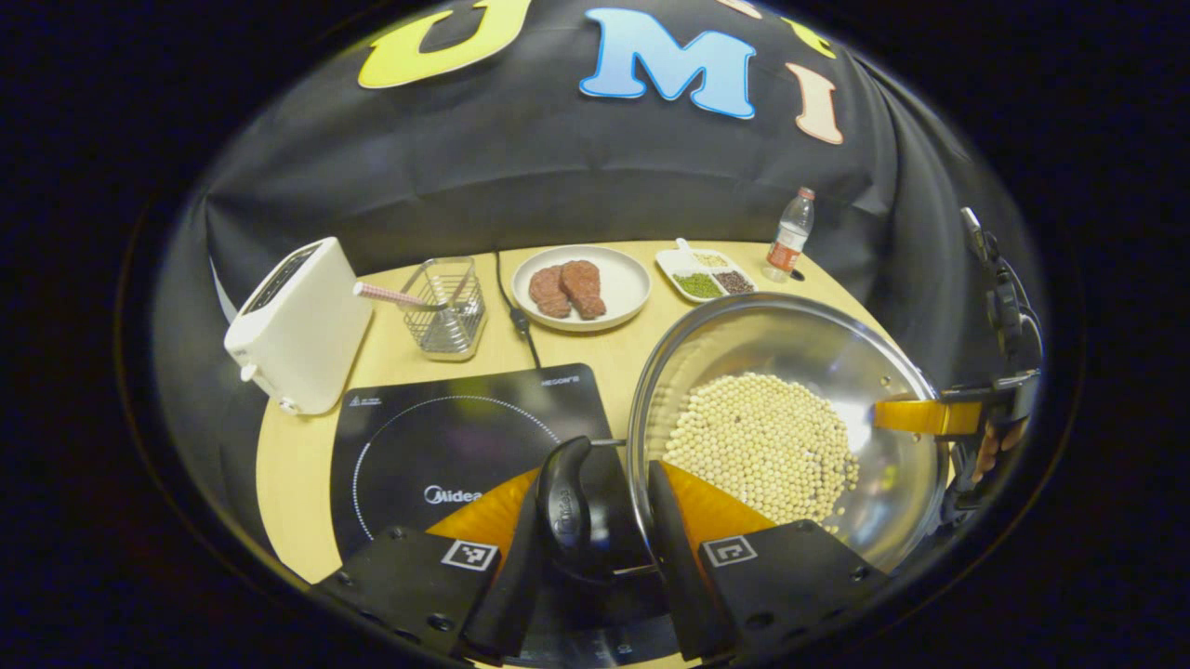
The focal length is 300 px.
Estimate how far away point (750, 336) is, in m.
0.214
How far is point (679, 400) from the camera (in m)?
0.193
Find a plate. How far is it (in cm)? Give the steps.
Location: (626, 284)
Endpoints: (512, 288), (650, 288)
Size in the image = 650 - 512 = 138 px
Physical size ≈ 21.2 cm
Depth = focal length * physical size / size in the image = 300 * 21.2 / 138 = 46.1 cm
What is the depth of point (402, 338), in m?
0.375
